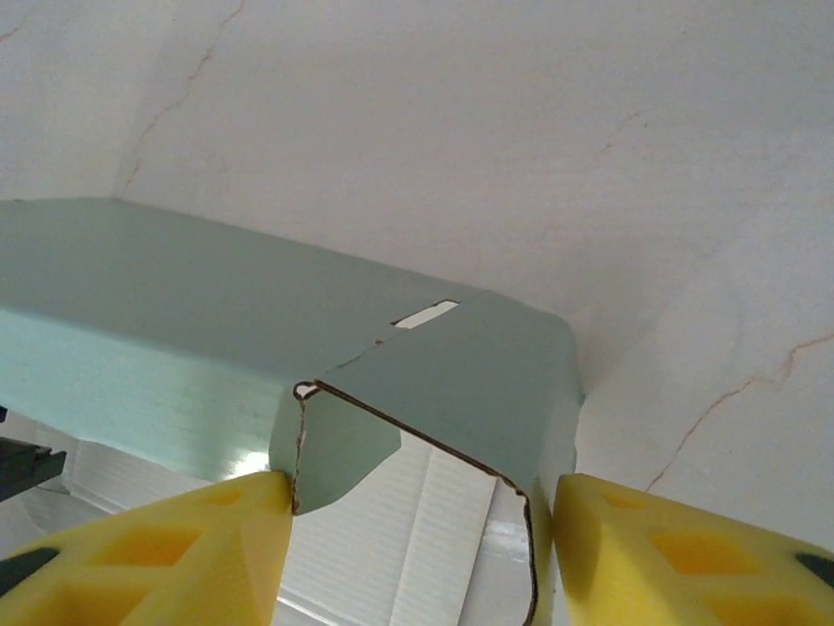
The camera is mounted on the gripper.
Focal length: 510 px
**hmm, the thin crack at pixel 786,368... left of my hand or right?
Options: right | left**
right

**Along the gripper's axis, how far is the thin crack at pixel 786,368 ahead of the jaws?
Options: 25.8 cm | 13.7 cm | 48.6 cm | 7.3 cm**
7.3 cm

